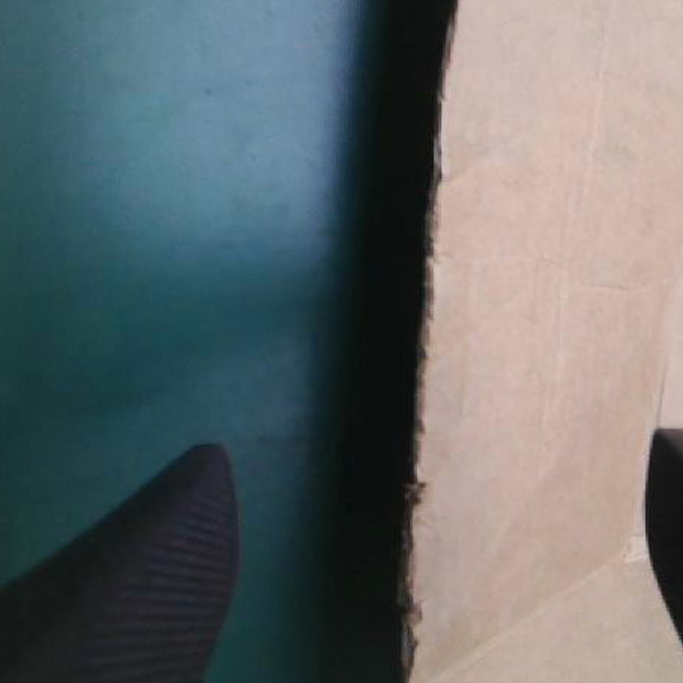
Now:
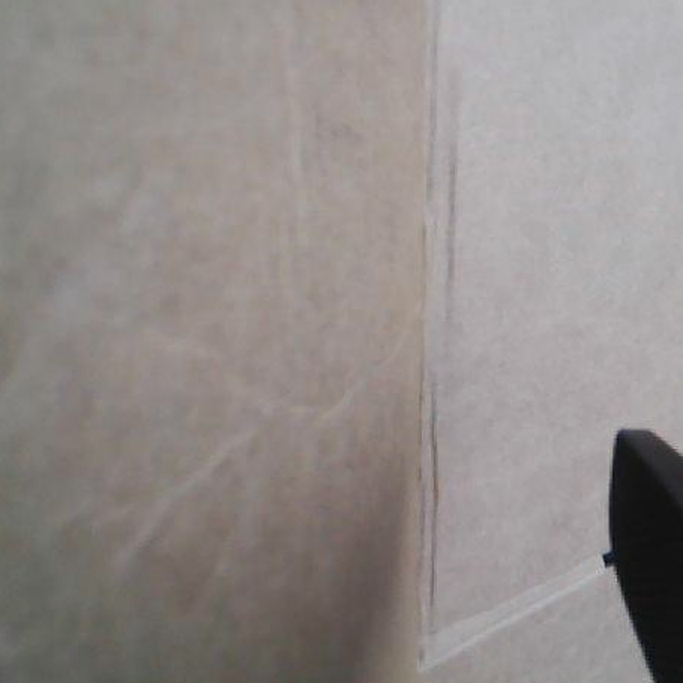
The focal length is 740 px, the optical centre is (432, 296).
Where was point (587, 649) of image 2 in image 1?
out of view
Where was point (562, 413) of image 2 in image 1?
out of view
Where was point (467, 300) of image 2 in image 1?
out of view
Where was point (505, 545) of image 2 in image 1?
out of view
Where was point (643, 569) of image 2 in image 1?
on the gripper
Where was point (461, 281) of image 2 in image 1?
out of view
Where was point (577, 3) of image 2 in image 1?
out of view
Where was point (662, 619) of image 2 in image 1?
on the gripper
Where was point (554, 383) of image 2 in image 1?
out of view
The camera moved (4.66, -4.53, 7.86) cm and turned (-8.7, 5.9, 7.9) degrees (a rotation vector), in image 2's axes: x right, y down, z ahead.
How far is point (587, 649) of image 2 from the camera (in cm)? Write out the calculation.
In image 1: out of view, so can't triangulate
Estimated depth ≈ 20.6 cm
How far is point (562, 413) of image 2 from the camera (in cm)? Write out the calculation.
In image 1: out of view, so can't triangulate
Estimated depth ≈ 17.4 cm
